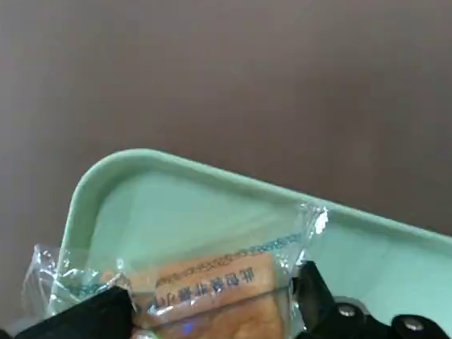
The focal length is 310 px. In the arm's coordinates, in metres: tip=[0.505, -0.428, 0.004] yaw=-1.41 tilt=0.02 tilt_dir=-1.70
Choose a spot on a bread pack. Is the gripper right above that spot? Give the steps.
Bread pack: pixel (213, 290)
Where the gripper would land: (214, 266)
Error right in the picture ≈ 0.001 m
Error up in the picture ≈ 0.001 m
Picture right, in the arm's axes = (cos(yaw), sin(yaw)) = (cos(-1.41), sin(-1.41)) = (0.160, -0.987)
Picture up, in the arm's axes = (-sin(yaw), cos(yaw)) = (0.987, 0.160)
Move = error right · picture right + error up · picture up = 0.001 · (0.160, -0.987) + 0.001 · (0.987, 0.160) = (0.001, -0.001) m
Target = tip + move = (0.505, -0.428) + (0.001, -0.001) = (0.506, -0.429) m
Length of the move = √(0.001² + (-0.001)²) = 0.001 m
Lined up (within 0.02 m)? 0.001 < 0.02, so yes
